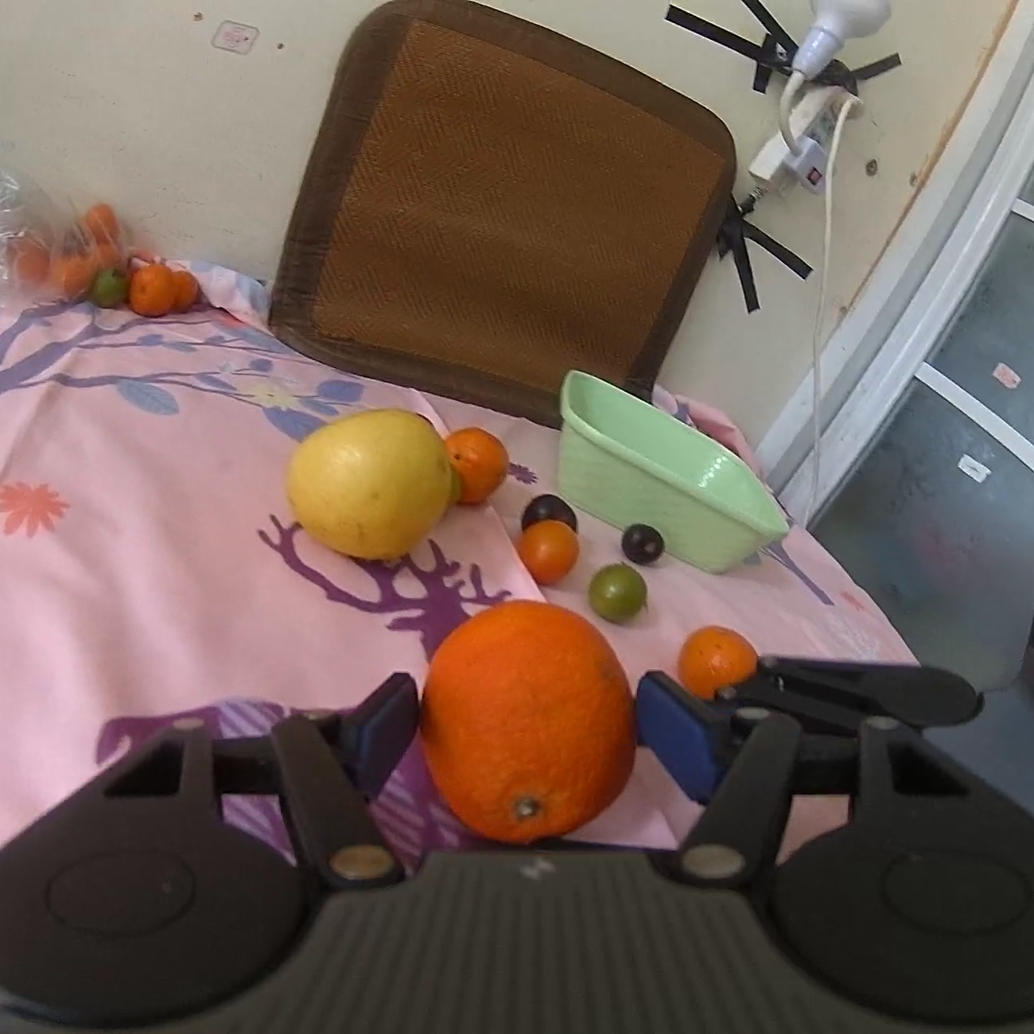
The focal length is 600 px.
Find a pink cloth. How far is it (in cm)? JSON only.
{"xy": [100, 569], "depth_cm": 16.1}
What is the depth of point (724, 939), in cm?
4.6
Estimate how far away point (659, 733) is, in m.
0.130
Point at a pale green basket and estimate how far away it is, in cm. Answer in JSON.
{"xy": [631, 464], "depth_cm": 34.7}
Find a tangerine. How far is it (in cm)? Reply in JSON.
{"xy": [529, 741], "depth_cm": 13.0}
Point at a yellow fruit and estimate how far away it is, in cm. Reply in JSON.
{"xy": [370, 479], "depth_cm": 20.4}
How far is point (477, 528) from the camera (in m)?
0.298
